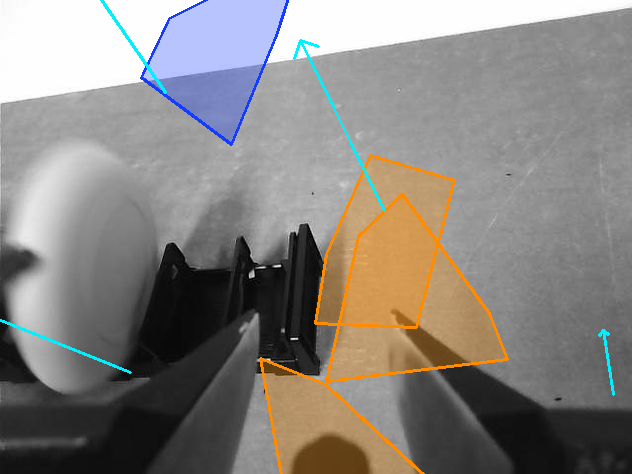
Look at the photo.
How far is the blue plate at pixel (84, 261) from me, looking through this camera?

Approx. 306 mm

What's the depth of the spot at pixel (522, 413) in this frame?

Approx. 67 mm

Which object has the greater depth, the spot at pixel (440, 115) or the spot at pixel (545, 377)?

The spot at pixel (440, 115)

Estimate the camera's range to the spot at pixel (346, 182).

Approx. 539 mm

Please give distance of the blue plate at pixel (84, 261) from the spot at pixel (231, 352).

Approx. 252 mm

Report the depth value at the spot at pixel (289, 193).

Approx. 548 mm

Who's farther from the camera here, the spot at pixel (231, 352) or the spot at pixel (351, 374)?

The spot at pixel (351, 374)

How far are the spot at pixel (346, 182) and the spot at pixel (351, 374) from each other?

Approx. 234 mm

